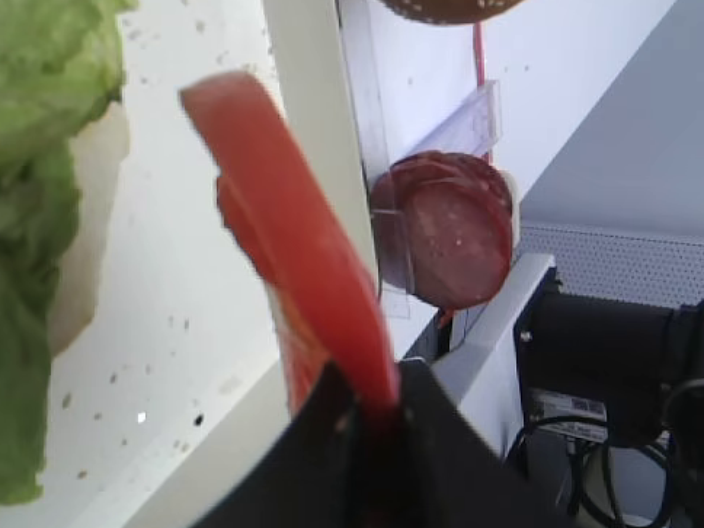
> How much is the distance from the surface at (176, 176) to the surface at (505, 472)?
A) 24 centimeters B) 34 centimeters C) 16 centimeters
C
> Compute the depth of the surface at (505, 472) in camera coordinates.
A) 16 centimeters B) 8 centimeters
B
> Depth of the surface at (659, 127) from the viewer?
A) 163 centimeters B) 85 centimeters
A
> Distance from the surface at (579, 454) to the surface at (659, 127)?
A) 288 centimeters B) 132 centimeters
B
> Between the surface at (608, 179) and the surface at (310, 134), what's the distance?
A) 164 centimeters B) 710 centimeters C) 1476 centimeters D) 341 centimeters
A
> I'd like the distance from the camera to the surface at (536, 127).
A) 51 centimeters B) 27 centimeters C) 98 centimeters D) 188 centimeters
A
